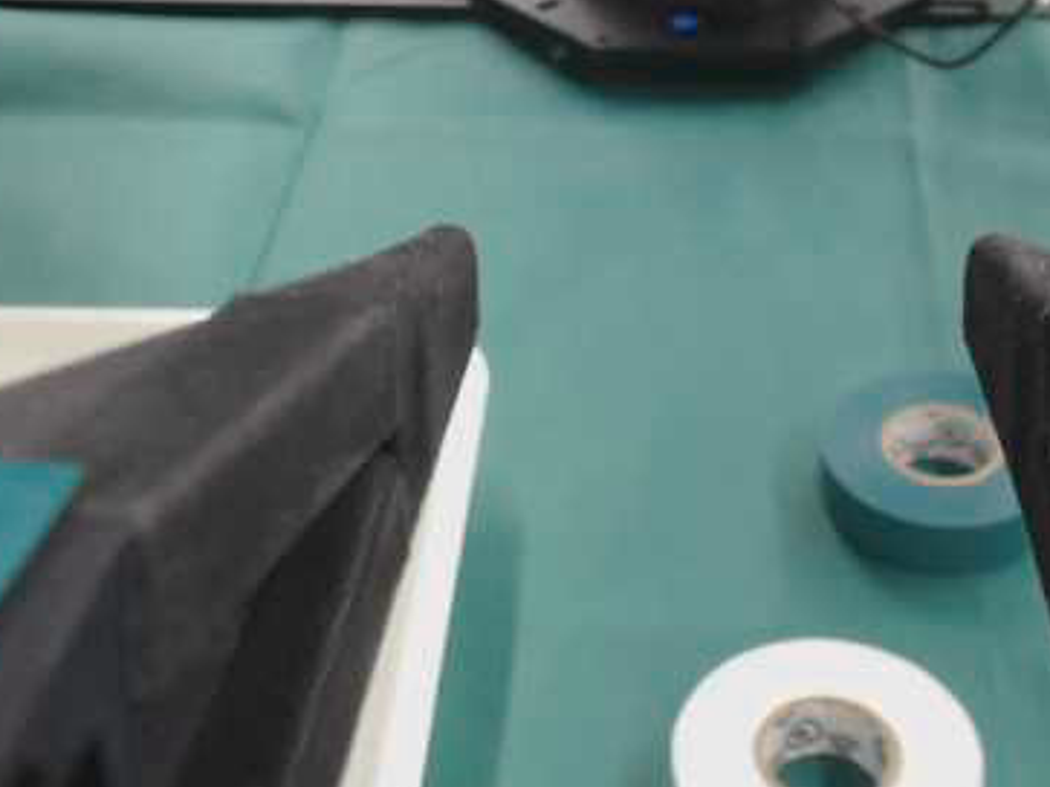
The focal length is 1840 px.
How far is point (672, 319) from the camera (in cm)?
63.1
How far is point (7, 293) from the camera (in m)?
0.637
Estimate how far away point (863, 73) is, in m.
0.782
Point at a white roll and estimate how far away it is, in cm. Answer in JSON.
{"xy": [808, 727], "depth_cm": 46.8}
